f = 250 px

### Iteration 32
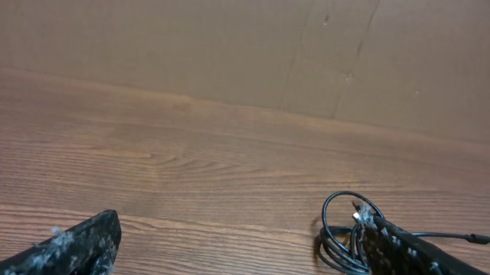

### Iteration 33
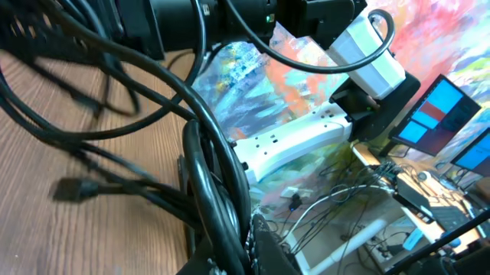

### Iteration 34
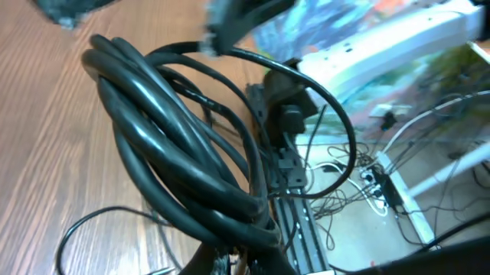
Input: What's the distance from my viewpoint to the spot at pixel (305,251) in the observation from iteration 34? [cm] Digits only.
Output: 36.2
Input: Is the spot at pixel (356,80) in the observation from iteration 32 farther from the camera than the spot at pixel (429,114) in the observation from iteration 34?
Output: no
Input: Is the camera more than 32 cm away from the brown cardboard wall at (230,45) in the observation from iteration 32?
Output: yes
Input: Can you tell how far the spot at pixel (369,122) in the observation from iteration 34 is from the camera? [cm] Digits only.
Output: 149.9
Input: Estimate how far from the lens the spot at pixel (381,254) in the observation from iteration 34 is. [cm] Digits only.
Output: 130.3
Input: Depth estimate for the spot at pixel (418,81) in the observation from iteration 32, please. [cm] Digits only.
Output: 62.7
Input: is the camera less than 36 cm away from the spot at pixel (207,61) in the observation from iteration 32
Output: no
